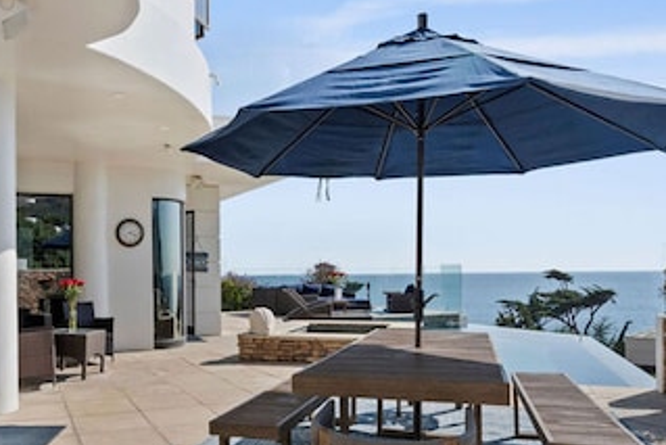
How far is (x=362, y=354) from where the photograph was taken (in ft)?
10.1

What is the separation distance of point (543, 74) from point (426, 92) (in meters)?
0.52

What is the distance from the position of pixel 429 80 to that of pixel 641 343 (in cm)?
879

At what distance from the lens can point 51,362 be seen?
5699 millimetres

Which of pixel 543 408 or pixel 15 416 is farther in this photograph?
pixel 15 416

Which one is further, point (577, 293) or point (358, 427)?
point (577, 293)

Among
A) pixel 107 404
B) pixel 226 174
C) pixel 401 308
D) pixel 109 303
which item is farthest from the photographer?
pixel 401 308

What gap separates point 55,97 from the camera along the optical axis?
5.45 metres

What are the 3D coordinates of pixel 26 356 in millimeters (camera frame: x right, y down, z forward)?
(-3032, 1315, 5595)

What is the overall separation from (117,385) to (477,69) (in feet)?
16.3

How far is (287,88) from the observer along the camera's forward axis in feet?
9.38

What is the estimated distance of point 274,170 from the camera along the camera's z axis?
13.3ft

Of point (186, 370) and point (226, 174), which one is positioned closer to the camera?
point (186, 370)

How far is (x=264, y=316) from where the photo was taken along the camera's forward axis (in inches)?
304

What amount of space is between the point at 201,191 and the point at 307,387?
9.26 m

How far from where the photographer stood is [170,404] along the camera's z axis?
5.20 m

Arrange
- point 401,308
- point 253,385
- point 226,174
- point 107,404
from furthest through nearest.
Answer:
point 401,308
point 226,174
point 253,385
point 107,404

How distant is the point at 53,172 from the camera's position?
8.57 metres

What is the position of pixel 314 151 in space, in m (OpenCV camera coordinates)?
(-0.15, -0.45, 4.08)

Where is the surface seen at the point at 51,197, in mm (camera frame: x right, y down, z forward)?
(-4182, -376, 8612)

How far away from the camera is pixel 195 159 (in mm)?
9132

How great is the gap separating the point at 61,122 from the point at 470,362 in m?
5.27

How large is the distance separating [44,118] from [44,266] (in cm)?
306
